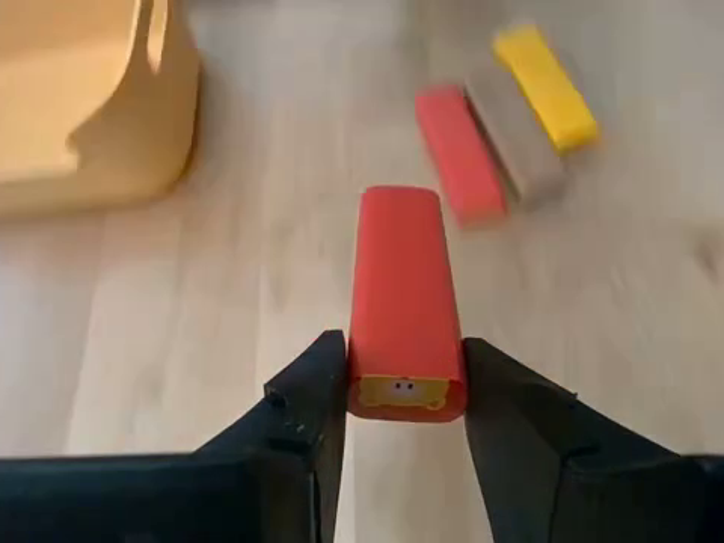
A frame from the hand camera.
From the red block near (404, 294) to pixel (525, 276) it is 12.9 cm.
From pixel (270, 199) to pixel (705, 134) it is 22.1 cm.
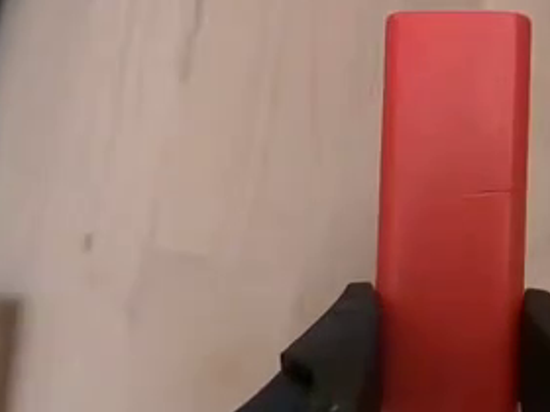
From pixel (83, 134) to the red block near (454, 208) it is 14.8 cm.
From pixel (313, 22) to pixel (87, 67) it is 7.4 cm.
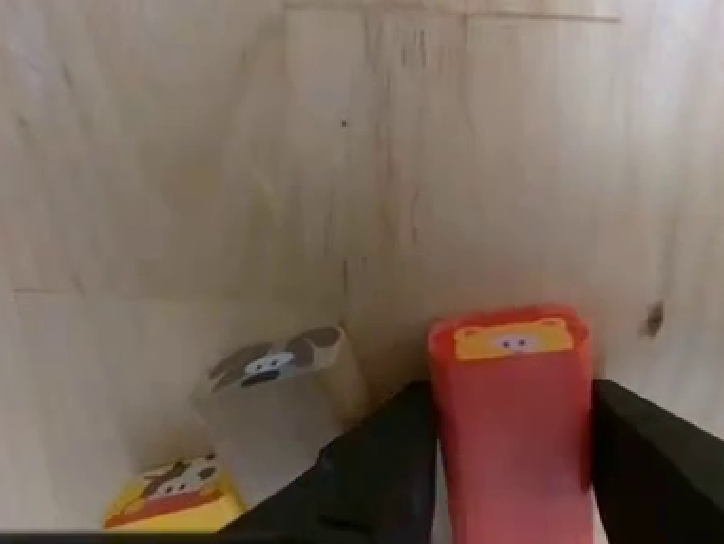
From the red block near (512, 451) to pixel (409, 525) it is 2.2 cm.
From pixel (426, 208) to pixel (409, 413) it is 3.0 cm.
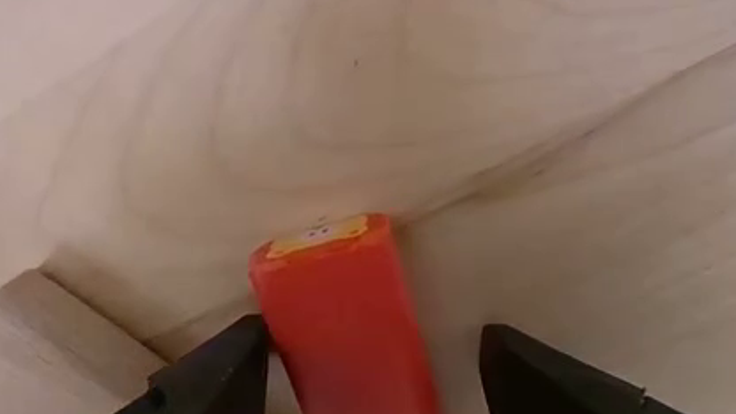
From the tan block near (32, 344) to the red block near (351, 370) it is 5.2 cm.
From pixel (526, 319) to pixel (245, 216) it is 5.3 cm.
